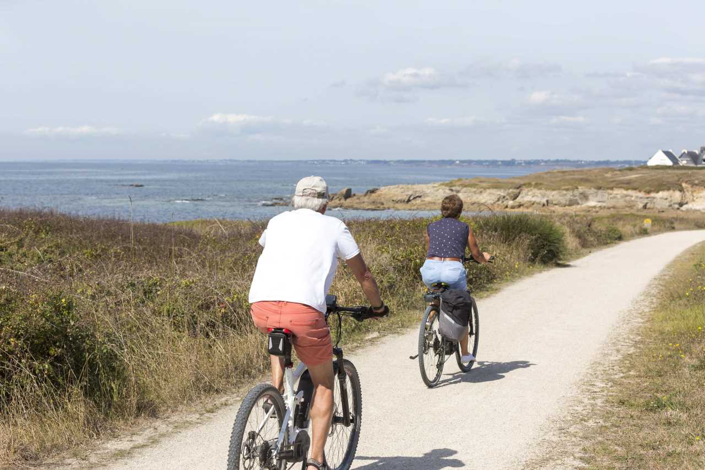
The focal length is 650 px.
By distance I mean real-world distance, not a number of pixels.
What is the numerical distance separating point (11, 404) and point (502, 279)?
471 inches

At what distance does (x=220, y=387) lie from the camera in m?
6.64

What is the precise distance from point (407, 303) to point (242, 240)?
4.42 meters

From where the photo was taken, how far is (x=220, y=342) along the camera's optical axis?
7.31 meters

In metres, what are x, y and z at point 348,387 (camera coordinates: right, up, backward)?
(-0.02, -1.05, -4.49)

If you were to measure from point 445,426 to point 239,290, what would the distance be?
13.2 feet

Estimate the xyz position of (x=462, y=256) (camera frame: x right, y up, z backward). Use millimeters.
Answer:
(1175, -230, -6953)

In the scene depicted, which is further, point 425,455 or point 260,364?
point 260,364

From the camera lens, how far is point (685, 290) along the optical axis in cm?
1267

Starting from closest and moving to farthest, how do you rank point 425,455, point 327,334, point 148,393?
point 327,334 → point 425,455 → point 148,393

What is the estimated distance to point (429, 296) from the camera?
6906 mm

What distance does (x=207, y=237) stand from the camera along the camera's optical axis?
1489cm

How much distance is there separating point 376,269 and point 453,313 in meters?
4.94

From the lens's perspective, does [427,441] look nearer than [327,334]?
No

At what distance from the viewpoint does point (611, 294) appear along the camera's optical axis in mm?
13609

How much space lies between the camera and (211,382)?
6648 mm

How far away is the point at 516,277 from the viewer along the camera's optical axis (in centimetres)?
1605

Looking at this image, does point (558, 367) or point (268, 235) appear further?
point (558, 367)

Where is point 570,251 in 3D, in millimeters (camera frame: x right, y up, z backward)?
(7825, -592, -23297)

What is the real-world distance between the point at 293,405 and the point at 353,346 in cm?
504

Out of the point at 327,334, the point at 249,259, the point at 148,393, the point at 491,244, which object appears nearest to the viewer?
the point at 327,334

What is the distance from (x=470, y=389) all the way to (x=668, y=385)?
2036 mm

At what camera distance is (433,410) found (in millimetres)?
6148
